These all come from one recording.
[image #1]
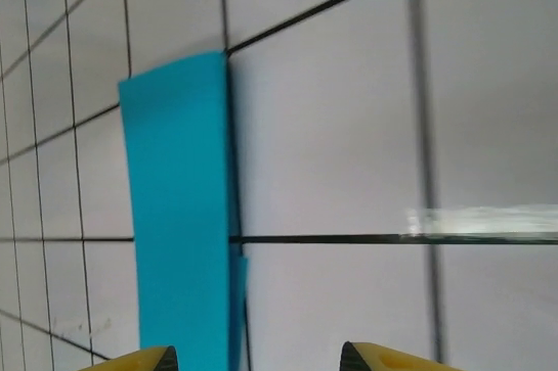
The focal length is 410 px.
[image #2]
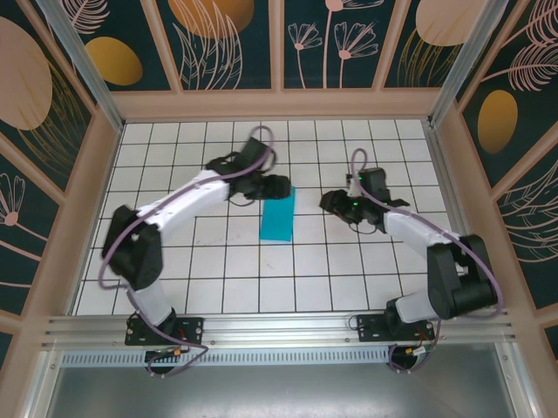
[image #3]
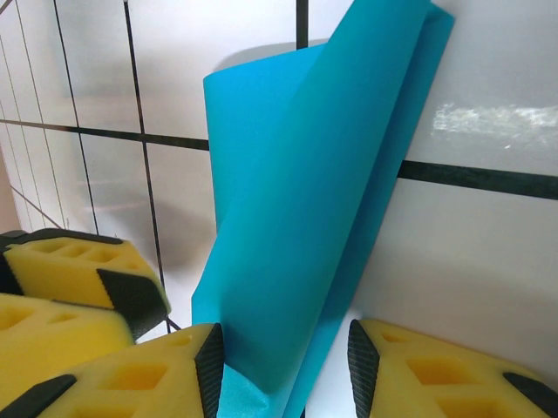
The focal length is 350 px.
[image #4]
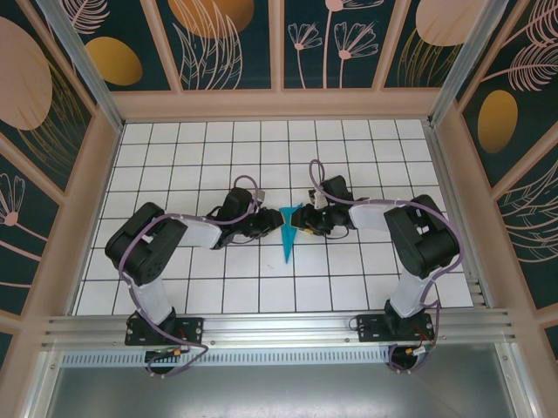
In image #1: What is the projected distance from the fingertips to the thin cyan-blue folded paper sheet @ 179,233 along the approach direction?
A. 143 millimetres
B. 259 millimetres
A
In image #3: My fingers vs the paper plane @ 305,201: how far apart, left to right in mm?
Right by 3 millimetres.
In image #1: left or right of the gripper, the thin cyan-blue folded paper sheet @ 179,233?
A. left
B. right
A
